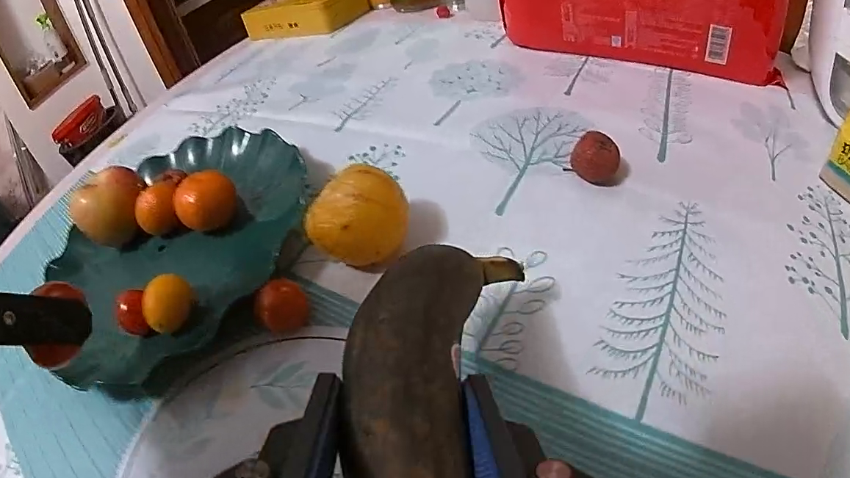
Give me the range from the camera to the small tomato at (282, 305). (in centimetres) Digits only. 22.2
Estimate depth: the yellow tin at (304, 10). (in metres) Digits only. 0.535
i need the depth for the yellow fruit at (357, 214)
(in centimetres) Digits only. 22.0
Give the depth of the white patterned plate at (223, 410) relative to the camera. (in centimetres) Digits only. 21.0
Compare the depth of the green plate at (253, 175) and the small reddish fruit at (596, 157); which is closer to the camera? small reddish fruit
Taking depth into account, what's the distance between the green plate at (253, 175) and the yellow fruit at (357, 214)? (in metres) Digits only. 0.145
